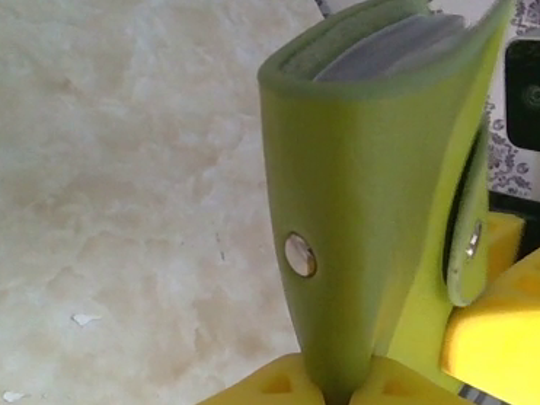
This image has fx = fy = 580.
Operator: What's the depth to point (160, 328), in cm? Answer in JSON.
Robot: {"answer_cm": 35.6}
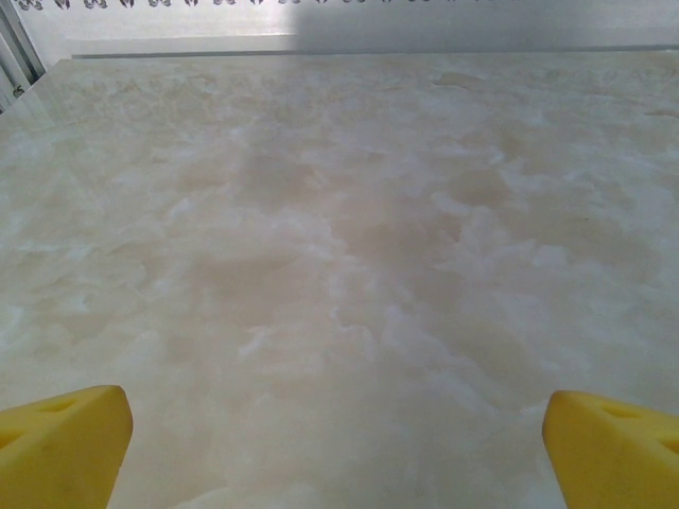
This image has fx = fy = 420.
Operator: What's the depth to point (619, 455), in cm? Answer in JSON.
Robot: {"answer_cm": 7.1}
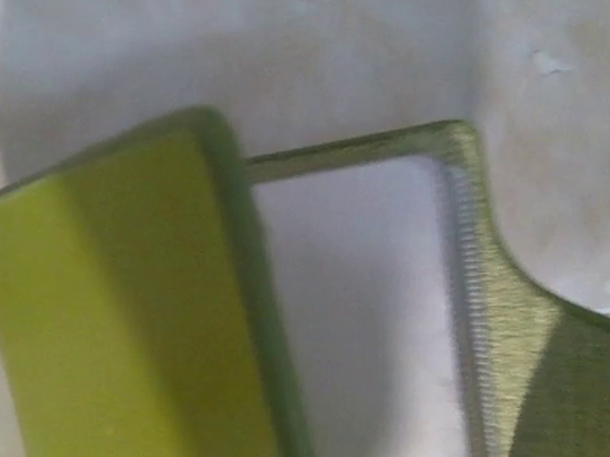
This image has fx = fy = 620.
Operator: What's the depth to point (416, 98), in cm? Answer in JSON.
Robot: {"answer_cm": 16.1}
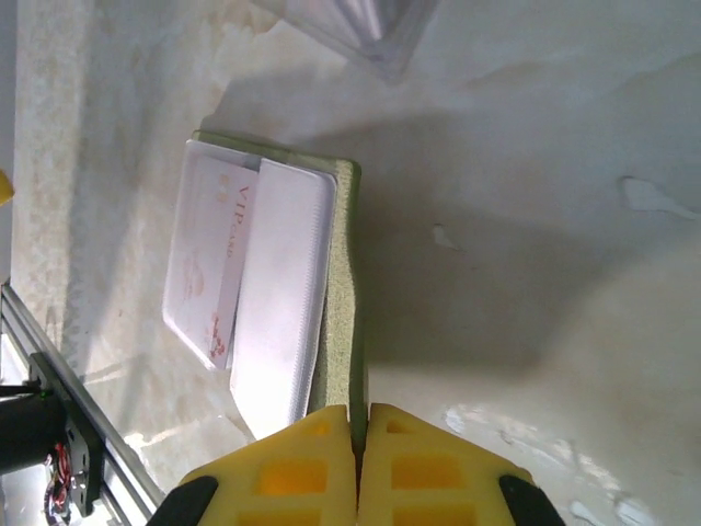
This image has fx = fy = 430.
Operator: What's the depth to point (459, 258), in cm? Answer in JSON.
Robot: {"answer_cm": 12.6}
